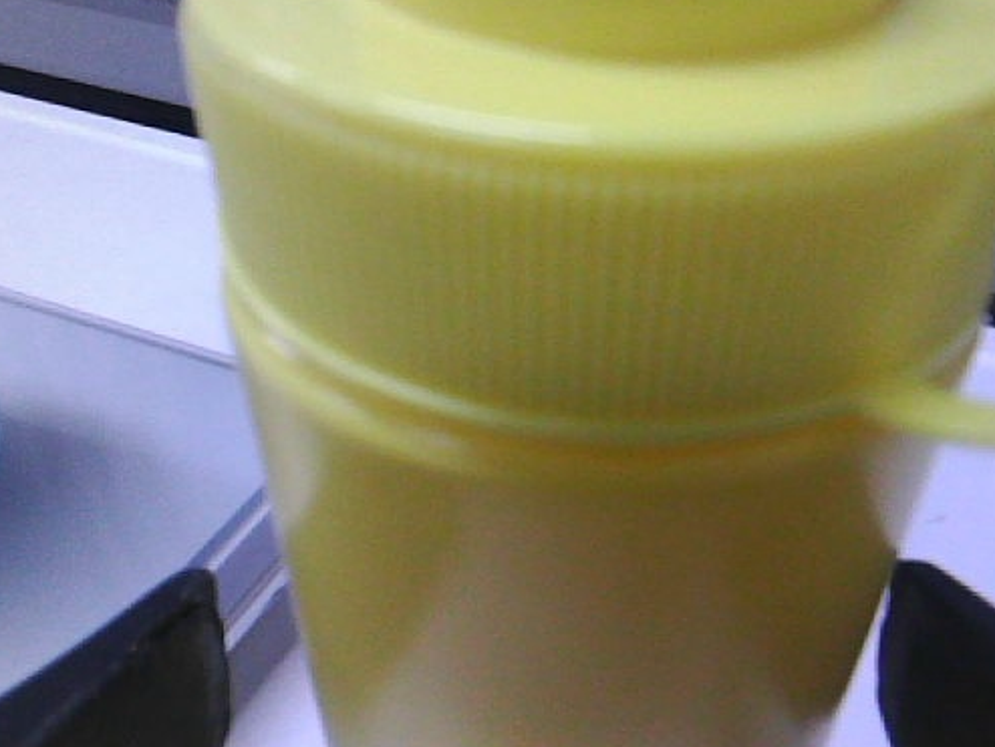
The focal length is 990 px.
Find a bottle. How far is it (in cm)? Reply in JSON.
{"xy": [613, 206], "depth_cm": 6.9}
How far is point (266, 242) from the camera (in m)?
0.080
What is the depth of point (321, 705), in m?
0.120
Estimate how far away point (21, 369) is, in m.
0.239
